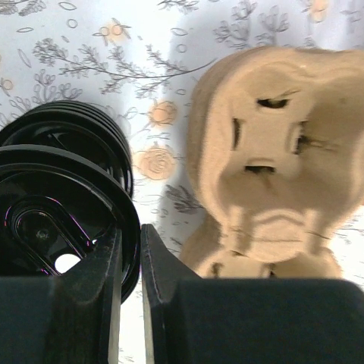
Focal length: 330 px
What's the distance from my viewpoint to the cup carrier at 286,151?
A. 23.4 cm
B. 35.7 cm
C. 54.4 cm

A. 23.4 cm

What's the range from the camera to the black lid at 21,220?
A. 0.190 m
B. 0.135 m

B. 0.135 m

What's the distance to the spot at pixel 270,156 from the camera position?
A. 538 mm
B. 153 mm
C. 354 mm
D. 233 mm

D. 233 mm

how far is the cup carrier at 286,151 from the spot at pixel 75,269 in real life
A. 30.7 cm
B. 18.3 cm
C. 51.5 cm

B. 18.3 cm

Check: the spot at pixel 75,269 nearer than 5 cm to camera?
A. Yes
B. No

B. No

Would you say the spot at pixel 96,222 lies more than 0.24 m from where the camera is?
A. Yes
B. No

B. No

